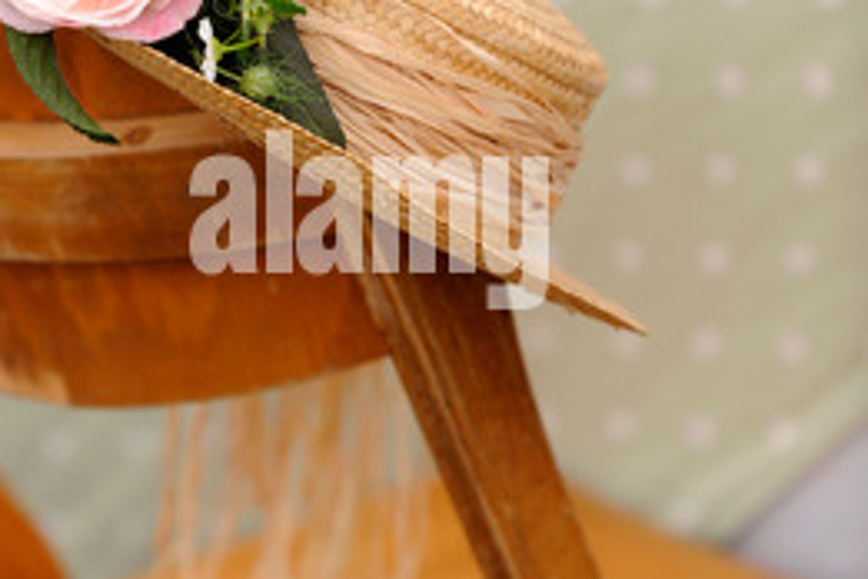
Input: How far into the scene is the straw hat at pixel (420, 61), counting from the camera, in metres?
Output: 1.461 metres.
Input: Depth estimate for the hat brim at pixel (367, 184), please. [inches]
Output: 56.6 inches.
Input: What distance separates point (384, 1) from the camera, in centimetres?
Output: 146.1 centimetres.
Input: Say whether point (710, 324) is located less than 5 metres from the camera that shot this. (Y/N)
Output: Y.
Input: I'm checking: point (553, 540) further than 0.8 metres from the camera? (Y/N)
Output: Y.
